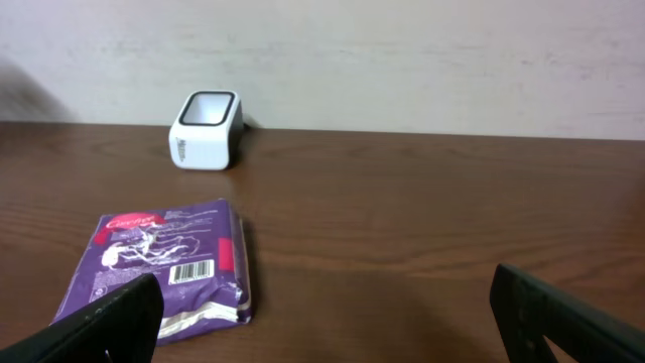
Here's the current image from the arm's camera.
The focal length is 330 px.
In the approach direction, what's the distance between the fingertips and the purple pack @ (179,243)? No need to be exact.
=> 15 cm
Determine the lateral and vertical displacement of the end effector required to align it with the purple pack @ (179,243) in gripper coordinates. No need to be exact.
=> 12 cm to the left, 9 cm down
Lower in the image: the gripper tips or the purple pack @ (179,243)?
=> the gripper tips
